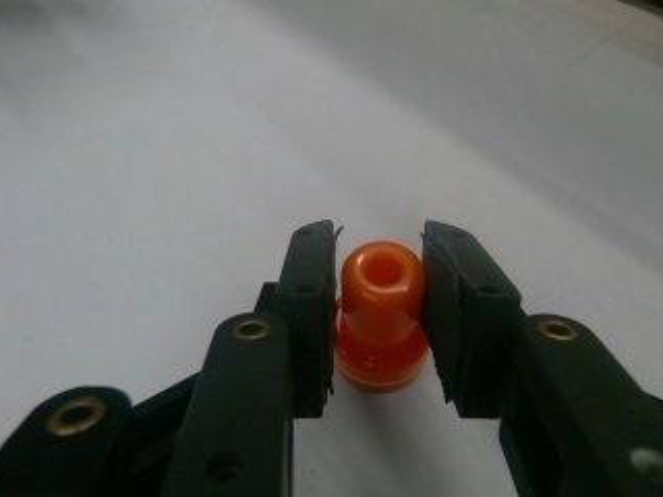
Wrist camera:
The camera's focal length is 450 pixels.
distance camera point (280, 125)
1. 41 mm 2. 19 mm 3. 182 mm 4. 86 mm
3. 182 mm
Depth check: which is nearer the camera, point (508, 315) or point (608, 172)?
1. point (608, 172) 2. point (508, 315)
2. point (508, 315)
Guess how far point (645, 52) is from the lens.
1. 96 mm 2. 202 mm
2. 202 mm
how far point (645, 52) from point (280, 125)
1. 101 mm 2. 289 mm 3. 171 mm 4. 490 mm
3. 171 mm
What's the distance from my viewpoint to point (537, 90)?
1. 306 mm 2. 116 mm 3. 189 mm
3. 189 mm
Distance of point (75, 179) from the lens?
1. 169 mm 2. 54 mm 3. 31 mm 4. 96 mm
1. 169 mm
Depth estimate for point (63, 322), please.
1. 83 mm 2. 33 mm 3. 132 mm 4. 52 mm
3. 132 mm
